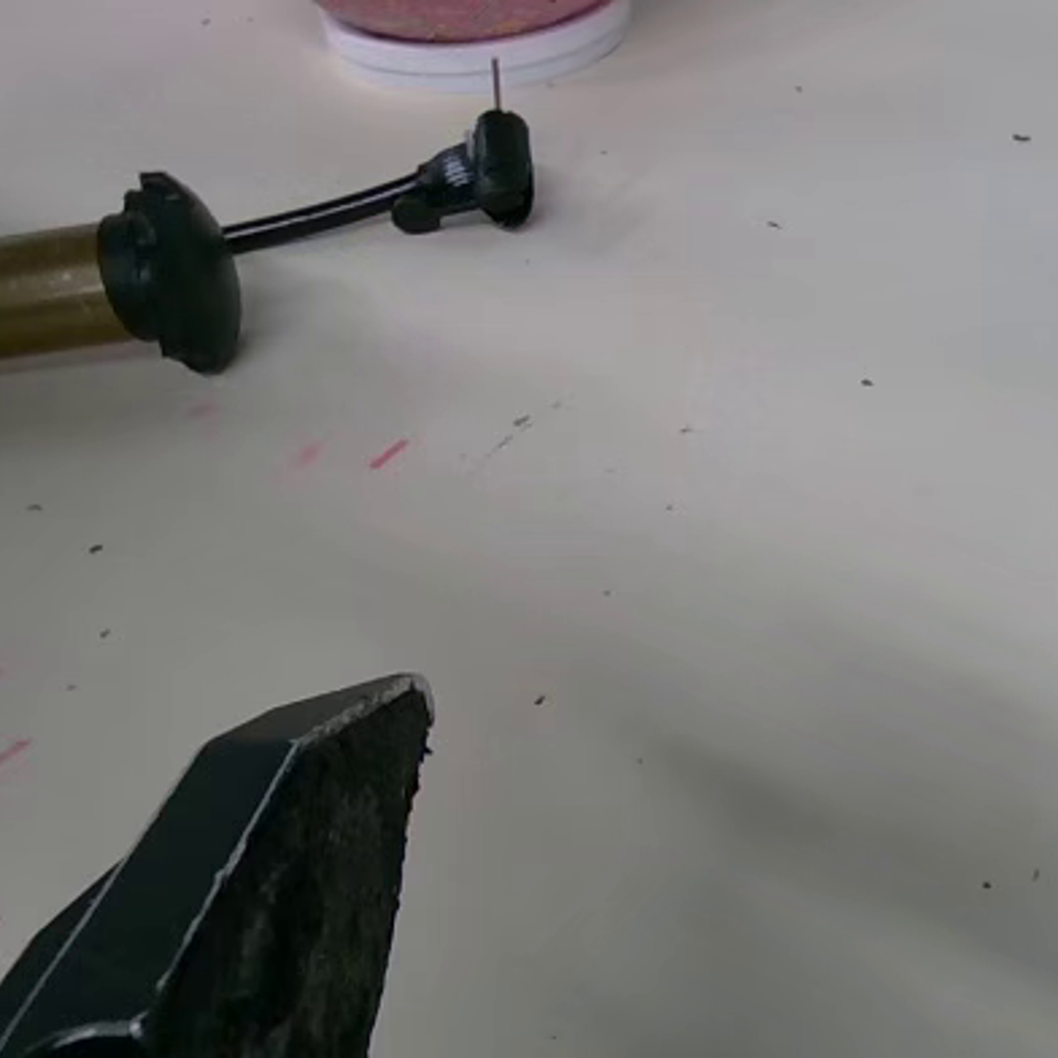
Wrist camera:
* **the black fitting seen at (165, 268) real width:** 28 mm
